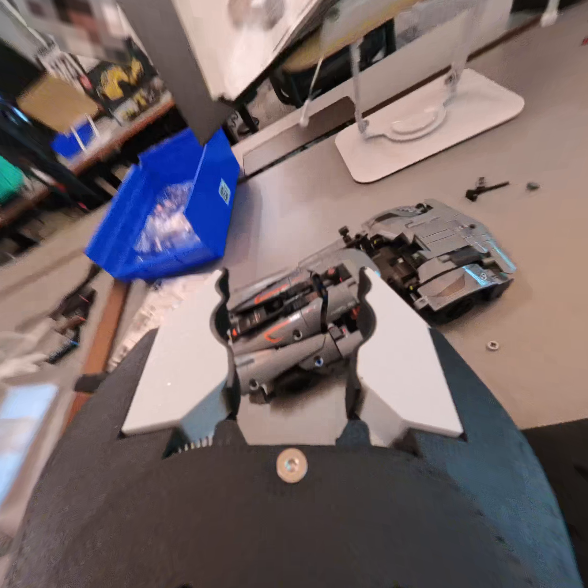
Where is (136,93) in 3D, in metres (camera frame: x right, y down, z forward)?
(-0.943, -1.195, 1.473)

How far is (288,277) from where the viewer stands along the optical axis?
9.91 inches

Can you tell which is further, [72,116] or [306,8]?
[72,116]

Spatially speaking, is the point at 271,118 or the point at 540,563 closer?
the point at 540,563

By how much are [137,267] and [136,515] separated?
17.48 inches

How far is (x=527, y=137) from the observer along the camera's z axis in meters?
0.294

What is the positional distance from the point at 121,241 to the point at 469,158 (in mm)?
567

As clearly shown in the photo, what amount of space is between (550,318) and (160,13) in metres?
0.522

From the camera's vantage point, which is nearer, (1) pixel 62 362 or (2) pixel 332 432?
(2) pixel 332 432

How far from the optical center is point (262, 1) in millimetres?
247

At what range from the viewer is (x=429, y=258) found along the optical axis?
0.215 meters

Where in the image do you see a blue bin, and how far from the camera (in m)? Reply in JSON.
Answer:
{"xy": [210, 207], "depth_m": 0.401}

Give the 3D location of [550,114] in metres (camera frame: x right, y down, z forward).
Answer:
(0.308, -0.216, 0.297)

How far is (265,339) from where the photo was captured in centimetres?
22.5

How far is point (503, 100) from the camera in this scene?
0.332 meters

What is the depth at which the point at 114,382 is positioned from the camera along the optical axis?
7.0 centimetres

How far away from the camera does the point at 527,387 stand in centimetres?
19.1

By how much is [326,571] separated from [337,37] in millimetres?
378
